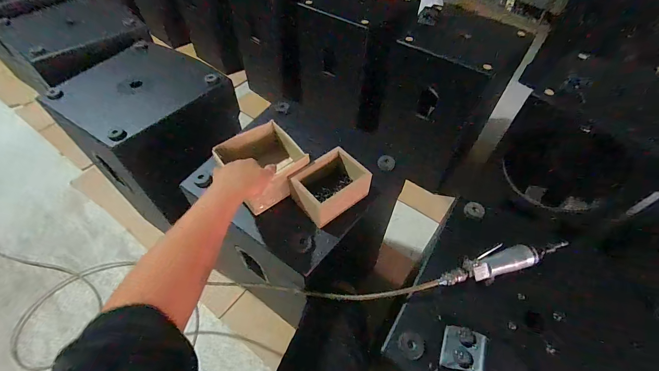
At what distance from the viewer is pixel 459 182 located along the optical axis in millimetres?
1359

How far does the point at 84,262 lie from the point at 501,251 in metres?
1.52

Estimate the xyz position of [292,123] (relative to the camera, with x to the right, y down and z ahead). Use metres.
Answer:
(-0.189, -0.313, 1.510)

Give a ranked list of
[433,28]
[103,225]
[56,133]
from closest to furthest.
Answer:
1. [433,28]
2. [103,225]
3. [56,133]

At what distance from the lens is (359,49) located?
1.25 metres

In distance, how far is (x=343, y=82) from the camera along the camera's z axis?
1353 millimetres

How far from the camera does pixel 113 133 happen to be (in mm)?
742

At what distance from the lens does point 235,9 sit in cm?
157.2

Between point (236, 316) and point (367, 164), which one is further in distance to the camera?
point (367, 164)

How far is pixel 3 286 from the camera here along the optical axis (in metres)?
1.03

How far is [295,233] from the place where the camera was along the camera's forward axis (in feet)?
2.03

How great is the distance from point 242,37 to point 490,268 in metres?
1.66

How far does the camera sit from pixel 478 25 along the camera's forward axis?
1.14m

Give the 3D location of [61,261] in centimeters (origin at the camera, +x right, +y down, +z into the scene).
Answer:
(-108.5, 30.7, 120.7)

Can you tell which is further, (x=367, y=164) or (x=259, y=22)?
(x=259, y=22)

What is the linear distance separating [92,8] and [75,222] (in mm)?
890

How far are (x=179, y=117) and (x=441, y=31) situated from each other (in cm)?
102.1

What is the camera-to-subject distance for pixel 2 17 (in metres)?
1.11

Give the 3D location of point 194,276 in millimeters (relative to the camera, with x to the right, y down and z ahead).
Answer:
(-175, 118, 385)

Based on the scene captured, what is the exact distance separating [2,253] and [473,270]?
166.1cm

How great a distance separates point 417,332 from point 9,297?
137.7cm

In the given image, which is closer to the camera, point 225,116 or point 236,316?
point 225,116

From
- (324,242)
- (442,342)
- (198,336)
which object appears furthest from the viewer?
(198,336)
